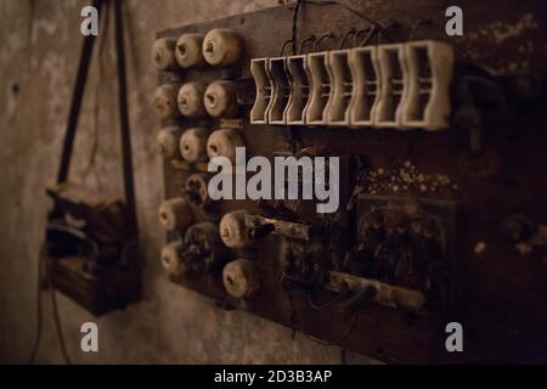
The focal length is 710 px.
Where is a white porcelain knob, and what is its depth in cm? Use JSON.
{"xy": [235, 230], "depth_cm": 111.5}
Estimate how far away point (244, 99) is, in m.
1.091
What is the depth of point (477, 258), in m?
0.924
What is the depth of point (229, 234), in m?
1.124
